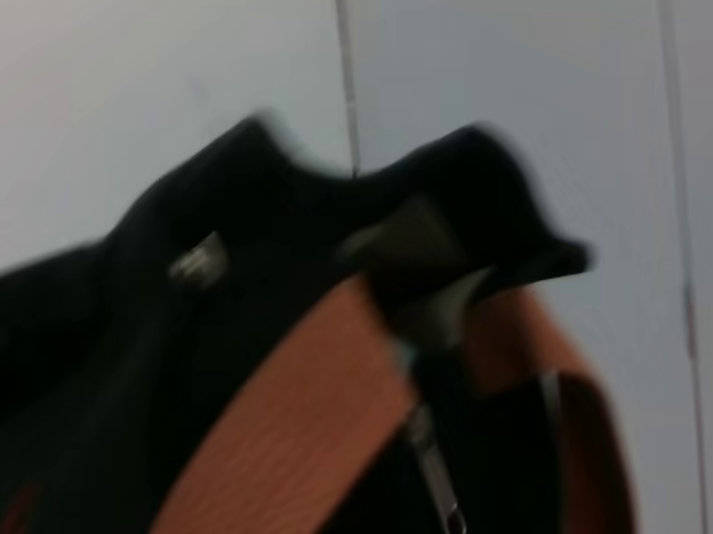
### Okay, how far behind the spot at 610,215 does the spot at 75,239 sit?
About 149 mm.

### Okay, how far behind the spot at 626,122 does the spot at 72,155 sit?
About 168 mm.

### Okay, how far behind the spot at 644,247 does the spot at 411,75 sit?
About 201 mm.

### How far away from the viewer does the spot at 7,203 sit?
About 719 mm.

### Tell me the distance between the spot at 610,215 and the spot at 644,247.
About 36 mm.

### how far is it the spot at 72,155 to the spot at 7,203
About 69 mm.

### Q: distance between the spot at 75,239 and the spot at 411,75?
About 338 mm.

